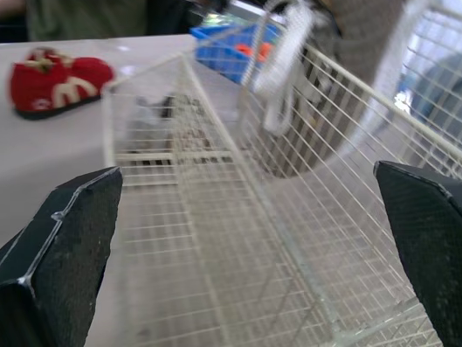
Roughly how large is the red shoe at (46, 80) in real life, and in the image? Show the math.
Physical size: about 12.3 cm
Edge pixels: (10, 95), (102, 60)
Size in pixels = sqrt((102 - 10)^2 + (95 - 60)^2) = 98 px
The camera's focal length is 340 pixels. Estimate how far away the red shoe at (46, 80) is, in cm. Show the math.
Distance = focal length * physical size / size in pixels = 340 * 12.3 / 98 = 42.7 cm
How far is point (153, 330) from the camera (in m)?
0.226
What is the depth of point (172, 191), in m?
0.340
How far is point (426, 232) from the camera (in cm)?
7.6
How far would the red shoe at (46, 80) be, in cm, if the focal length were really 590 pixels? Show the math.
Distance = focal length * physical size / size in pixels = 590 * 12.3 / 98 = 74.1 cm
